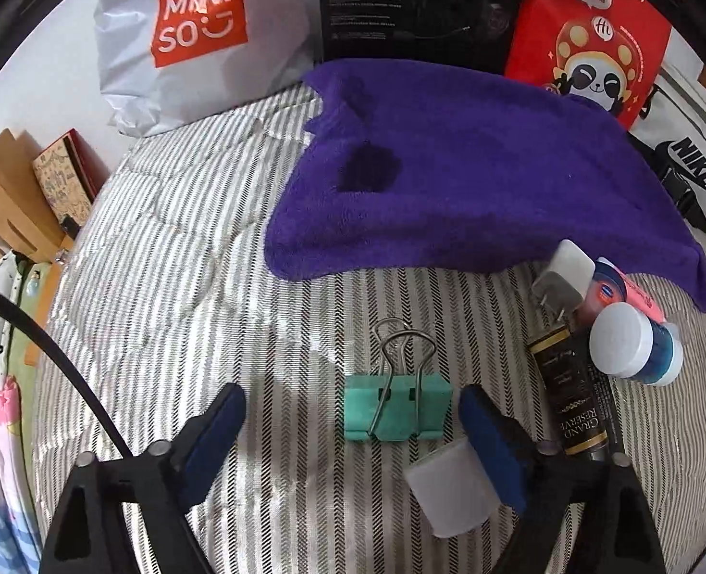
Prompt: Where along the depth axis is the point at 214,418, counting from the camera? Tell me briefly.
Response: In camera coordinates, the point at 214,418 has a depth of 3.2 inches.

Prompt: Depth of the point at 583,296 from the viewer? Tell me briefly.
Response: Relative to the camera, the point at 583,296 sits at a depth of 4.5 inches.

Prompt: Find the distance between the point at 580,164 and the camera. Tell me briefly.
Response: In camera coordinates, the point at 580,164 has a depth of 7.9 inches.

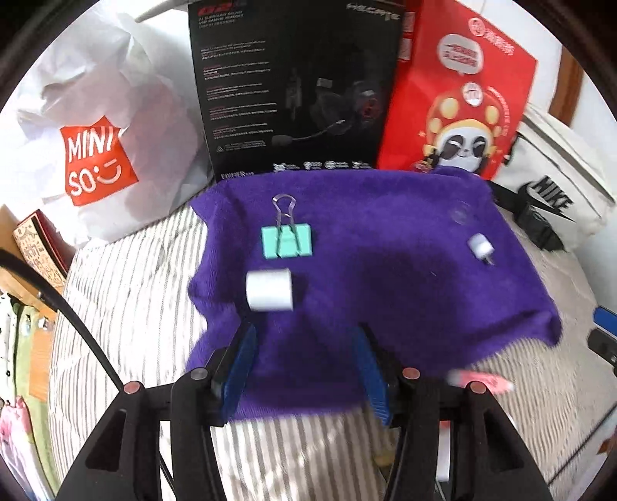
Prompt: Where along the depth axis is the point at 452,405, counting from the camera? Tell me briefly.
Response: In camera coordinates, the point at 452,405 has a depth of 2.4 inches.

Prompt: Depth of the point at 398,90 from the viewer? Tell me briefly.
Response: Relative to the camera, the point at 398,90 sits at a depth of 7.5 inches.

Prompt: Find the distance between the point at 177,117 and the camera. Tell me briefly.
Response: In camera coordinates, the point at 177,117 has a depth of 6.8 inches.

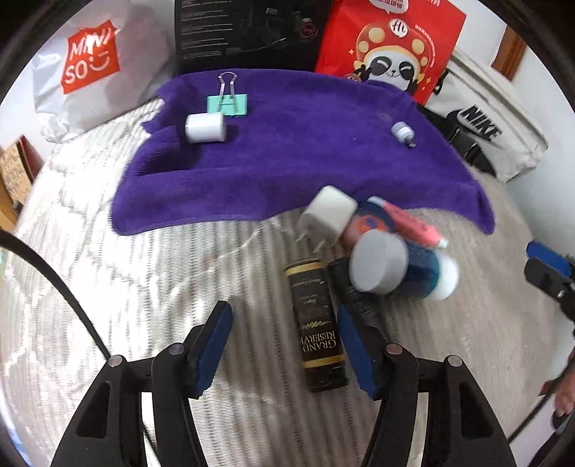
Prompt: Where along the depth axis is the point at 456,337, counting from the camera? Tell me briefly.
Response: In camera coordinates, the point at 456,337 has a depth of 5.1 inches.

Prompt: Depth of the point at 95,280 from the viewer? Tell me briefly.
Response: Relative to the camera, the point at 95,280 sits at a depth of 4.5 inches.

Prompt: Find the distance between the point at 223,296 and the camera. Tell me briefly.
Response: In camera coordinates, the point at 223,296 has a depth of 5.0 inches.

